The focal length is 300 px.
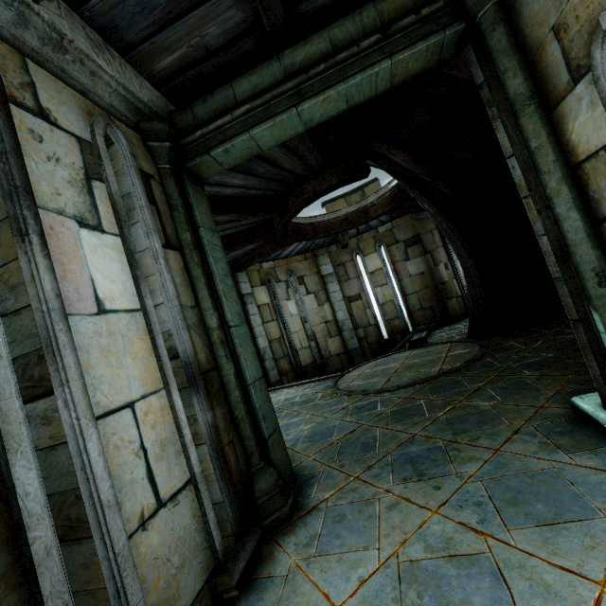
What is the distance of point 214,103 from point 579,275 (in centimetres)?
360

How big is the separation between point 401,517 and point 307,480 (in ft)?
4.11

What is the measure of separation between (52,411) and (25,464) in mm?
286

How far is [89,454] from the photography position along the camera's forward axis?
4.92 feet

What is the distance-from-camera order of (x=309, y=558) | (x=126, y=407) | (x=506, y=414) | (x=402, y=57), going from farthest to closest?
(x=506, y=414) → (x=402, y=57) → (x=309, y=558) → (x=126, y=407)

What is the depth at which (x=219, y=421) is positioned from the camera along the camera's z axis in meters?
2.61

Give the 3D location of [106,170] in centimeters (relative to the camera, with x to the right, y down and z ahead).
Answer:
(-147, -99, 226)

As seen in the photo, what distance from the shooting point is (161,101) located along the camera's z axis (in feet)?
10.4

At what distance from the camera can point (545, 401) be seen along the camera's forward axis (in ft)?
10.7

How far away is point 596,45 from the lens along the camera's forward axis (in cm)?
171

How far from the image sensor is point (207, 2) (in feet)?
8.25

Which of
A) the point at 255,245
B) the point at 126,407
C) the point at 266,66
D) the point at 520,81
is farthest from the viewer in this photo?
the point at 255,245

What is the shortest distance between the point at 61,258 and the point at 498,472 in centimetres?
344

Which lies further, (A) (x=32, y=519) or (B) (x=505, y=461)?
(B) (x=505, y=461)

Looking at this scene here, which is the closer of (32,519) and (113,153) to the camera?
(32,519)

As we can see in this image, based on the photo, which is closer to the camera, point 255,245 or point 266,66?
point 266,66

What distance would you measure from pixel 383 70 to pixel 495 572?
3.81 metres

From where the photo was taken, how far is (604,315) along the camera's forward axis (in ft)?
7.43

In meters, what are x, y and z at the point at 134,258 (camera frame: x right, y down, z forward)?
(-1.24, -0.33, 2.24)

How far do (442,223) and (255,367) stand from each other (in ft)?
14.6

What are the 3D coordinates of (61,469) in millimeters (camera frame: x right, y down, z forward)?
(-1181, 811, 1479)

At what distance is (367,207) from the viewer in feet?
28.4

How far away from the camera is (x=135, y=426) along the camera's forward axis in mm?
1839
